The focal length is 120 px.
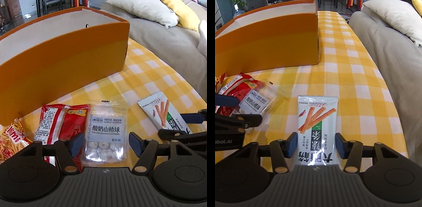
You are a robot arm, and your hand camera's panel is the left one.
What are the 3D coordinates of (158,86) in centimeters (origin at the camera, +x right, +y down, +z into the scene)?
(11.7, -3.8, 23.2)

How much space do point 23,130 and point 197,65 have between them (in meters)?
0.550

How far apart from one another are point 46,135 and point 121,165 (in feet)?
0.370

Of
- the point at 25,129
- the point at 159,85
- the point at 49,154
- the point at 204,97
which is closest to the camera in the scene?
the point at 49,154

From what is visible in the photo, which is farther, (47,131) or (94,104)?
(94,104)

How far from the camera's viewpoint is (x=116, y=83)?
236mm

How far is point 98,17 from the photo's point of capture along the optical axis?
234mm

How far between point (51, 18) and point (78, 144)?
0.330 meters

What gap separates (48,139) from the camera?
145mm

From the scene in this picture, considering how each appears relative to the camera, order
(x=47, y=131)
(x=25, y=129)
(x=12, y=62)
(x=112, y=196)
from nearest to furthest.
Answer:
(x=112, y=196) → (x=12, y=62) → (x=47, y=131) → (x=25, y=129)

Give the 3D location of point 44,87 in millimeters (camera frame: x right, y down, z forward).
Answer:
(-97, -27, 177)

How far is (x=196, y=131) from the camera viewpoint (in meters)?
0.175

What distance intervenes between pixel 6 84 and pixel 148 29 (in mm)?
586

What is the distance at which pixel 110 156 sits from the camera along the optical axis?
0.479 ft

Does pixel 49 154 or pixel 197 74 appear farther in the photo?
pixel 197 74

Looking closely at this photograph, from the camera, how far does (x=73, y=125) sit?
163 millimetres

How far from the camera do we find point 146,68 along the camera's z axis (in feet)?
0.862

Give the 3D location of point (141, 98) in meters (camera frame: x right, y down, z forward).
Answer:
(0.071, -0.009, 0.215)

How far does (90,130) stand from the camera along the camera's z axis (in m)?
0.163

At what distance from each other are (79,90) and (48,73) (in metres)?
0.077

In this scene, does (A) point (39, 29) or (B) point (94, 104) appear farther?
(A) point (39, 29)

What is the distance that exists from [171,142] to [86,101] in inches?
6.21

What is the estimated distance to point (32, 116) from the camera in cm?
19.3
